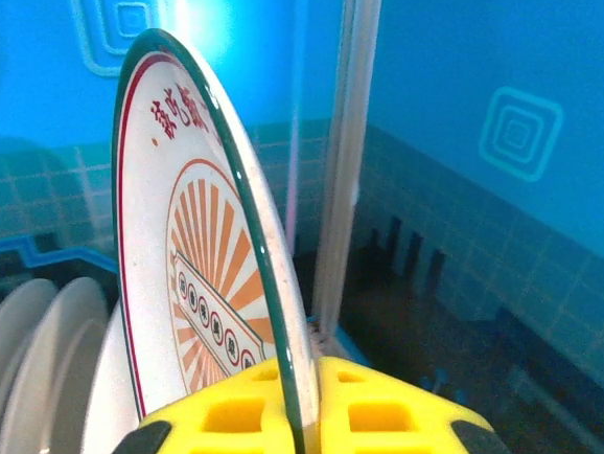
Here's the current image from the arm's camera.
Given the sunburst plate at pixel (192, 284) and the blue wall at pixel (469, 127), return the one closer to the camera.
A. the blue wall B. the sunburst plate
B. the sunburst plate
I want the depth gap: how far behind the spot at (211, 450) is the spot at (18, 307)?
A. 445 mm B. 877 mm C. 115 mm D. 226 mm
D. 226 mm
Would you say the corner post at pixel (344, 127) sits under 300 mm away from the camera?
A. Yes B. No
B. No
